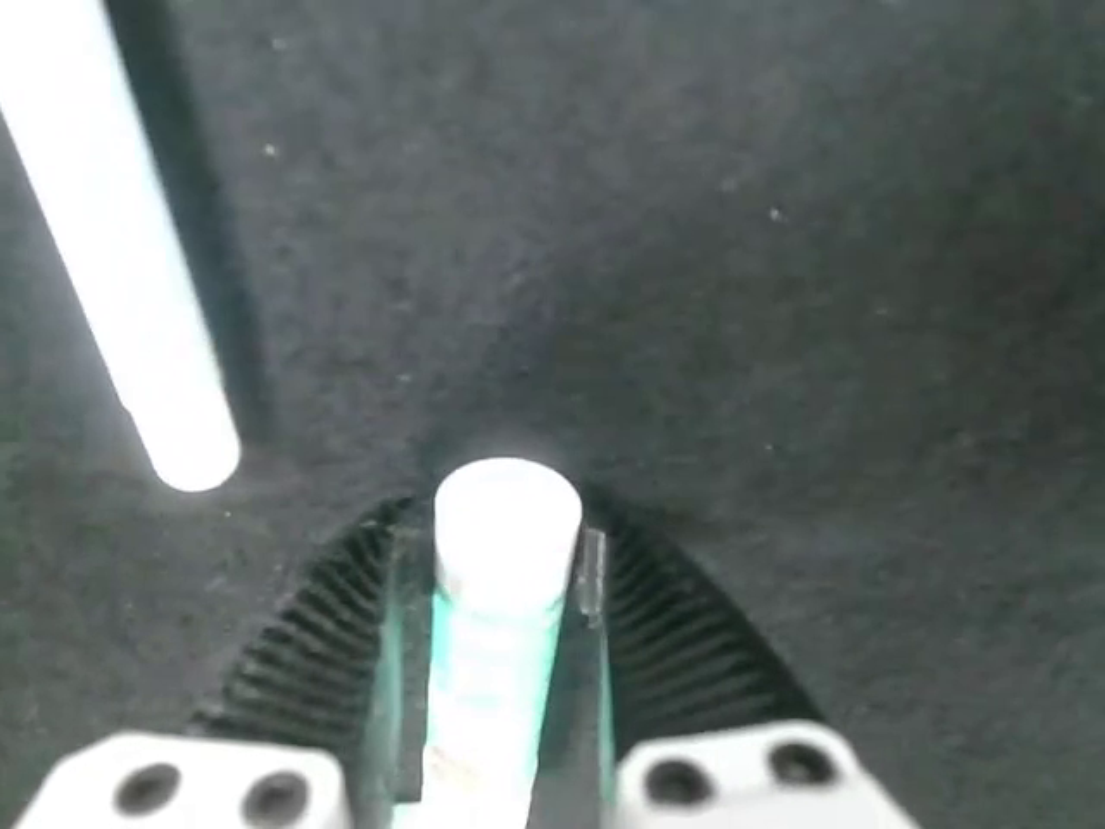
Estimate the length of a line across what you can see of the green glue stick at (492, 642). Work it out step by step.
Real size ~ 2.0 cm
Edges: (432, 640), (555, 646)
Apparent size = sqrt((555 - 432)**2 + (646 - 640)**2) = 123 px
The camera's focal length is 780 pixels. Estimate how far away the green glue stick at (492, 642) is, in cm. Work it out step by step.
Depth = focal length * real size / apparent size = 780 * 2.0 / 123 = 12.7 cm
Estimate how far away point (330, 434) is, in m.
0.113
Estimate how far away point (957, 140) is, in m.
0.086
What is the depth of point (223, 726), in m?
0.083
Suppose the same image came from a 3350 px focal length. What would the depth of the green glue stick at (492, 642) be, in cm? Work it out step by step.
Depth = focal length * real size / apparent size = 3350 * 2.0 / 123 = 54.5 cm
